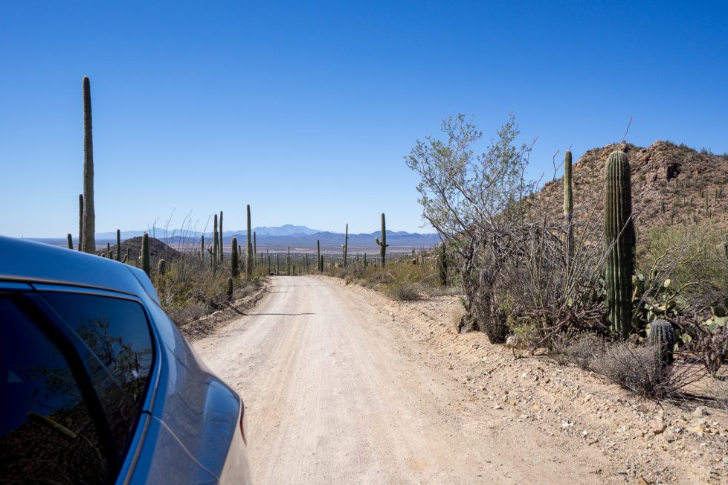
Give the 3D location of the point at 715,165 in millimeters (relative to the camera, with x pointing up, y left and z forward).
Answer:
(6042, -27659, 38538)

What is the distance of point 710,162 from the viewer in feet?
128

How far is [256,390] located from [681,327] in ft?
19.6

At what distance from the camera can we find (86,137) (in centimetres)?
1229

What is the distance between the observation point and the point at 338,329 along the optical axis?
38.9 ft

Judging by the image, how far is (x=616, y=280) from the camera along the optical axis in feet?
23.6

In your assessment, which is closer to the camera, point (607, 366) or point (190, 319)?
point (607, 366)

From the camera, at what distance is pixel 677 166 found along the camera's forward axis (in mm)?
38812

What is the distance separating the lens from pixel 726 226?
28.2 meters

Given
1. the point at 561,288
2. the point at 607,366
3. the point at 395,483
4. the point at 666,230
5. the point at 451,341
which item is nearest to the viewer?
the point at 395,483

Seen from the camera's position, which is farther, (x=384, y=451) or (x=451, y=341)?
(x=451, y=341)

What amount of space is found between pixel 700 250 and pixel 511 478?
10.8m

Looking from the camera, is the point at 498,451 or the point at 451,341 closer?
the point at 498,451

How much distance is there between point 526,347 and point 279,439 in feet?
14.7

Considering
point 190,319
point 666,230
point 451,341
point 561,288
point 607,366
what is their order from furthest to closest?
point 666,230, point 190,319, point 451,341, point 561,288, point 607,366

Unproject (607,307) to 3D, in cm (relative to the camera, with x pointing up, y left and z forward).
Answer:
(-98, -368, 739)

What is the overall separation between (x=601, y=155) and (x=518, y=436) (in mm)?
44889

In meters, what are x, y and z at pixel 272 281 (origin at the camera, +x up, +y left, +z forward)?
(-2.83, 6.60, 35.64)

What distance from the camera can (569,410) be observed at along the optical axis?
17.6 ft

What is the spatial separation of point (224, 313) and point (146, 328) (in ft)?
44.0

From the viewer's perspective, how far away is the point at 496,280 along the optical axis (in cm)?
866

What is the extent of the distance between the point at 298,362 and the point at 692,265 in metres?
9.67

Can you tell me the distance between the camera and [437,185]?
11412mm
